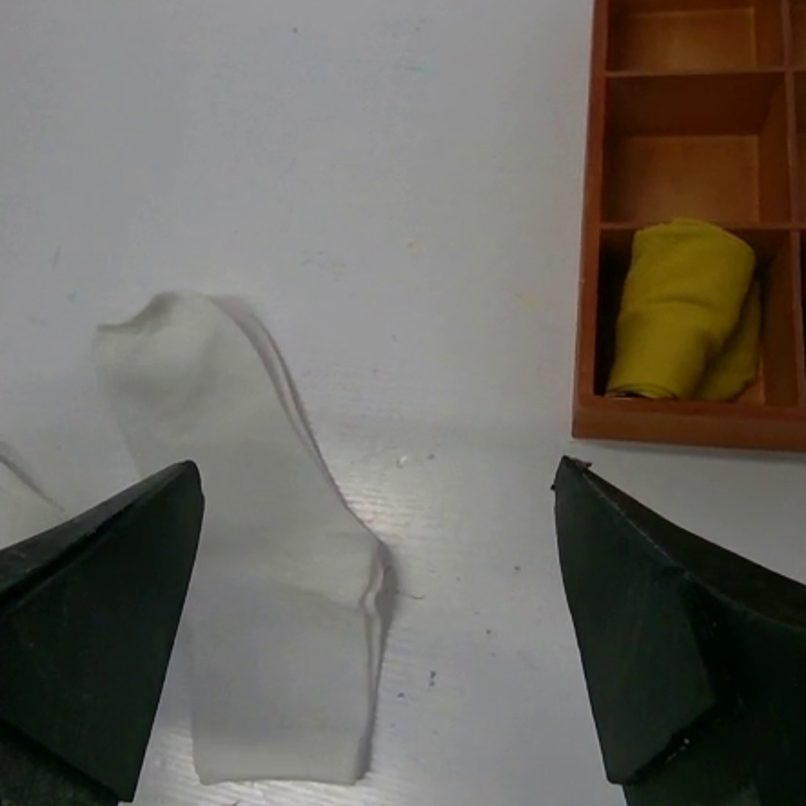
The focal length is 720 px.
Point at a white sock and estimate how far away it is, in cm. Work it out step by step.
Pixel: (282, 623)
Edges: (199, 296), (318, 779)
Span in pixels = √((318 - 199)² + (779 - 296)²) = 497 px
Physical span ≈ 24.4 cm
Depth = focal length · physical span / span in pixels = 720 · 24.4 / 497 = 35.3 cm
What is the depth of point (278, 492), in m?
0.363
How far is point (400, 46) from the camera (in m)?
0.439
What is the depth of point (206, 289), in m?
0.410
